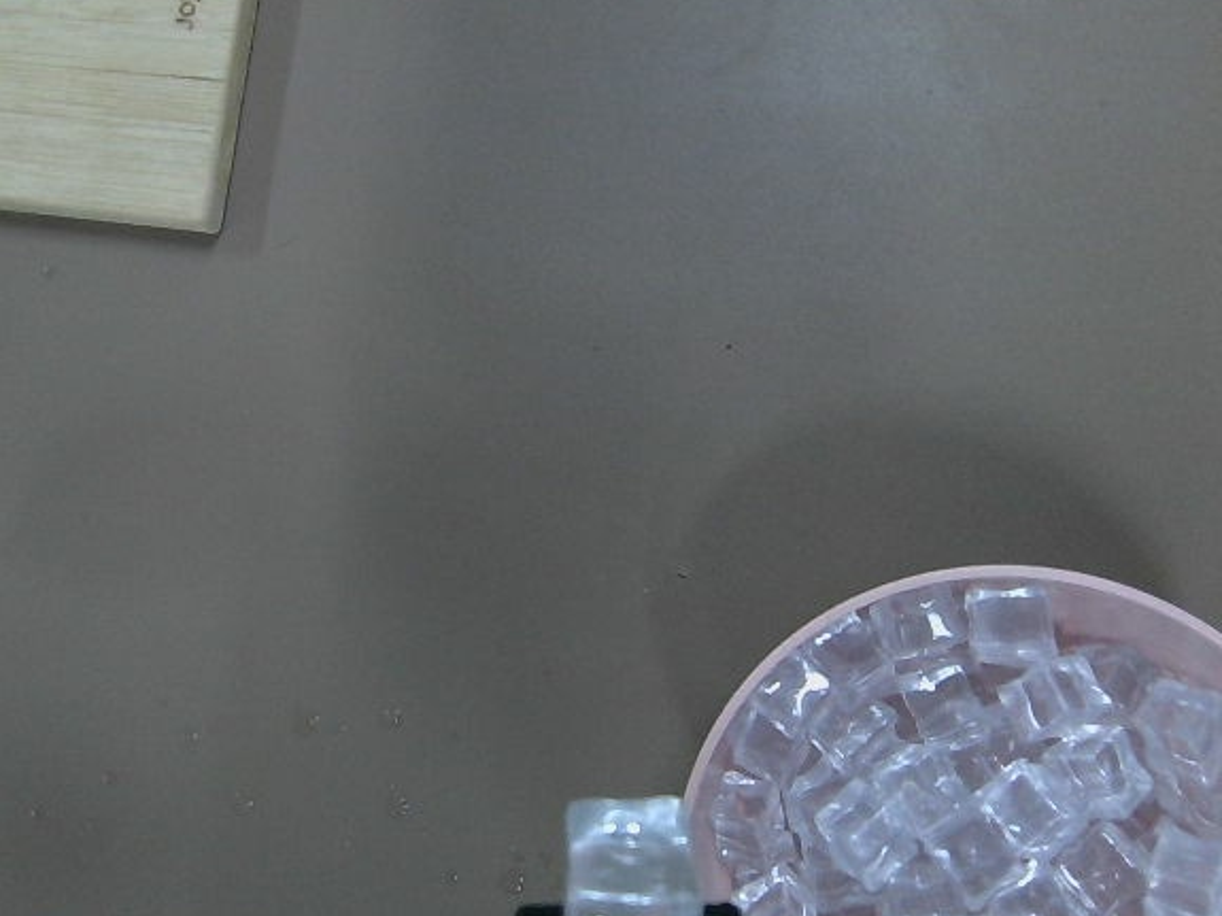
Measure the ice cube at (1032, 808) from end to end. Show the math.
True span ≈ 2.6 cm
Opposite edges: (1005, 831), (1065, 781)
Apparent span = √((1065 - 1005)² + (831 - 781)²) = 78 px
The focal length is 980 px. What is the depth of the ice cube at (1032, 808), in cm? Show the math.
Depth = focal length · true span / apparent span = 980 · 2.6 / 78 = 32.7 cm
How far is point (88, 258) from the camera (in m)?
0.449
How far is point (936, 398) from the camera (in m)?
0.390
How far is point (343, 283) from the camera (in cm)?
43.0
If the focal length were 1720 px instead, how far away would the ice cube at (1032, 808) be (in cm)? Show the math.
Depth = focal length · true span / apparent span = 1720 · 2.6 / 78 = 57.3 cm
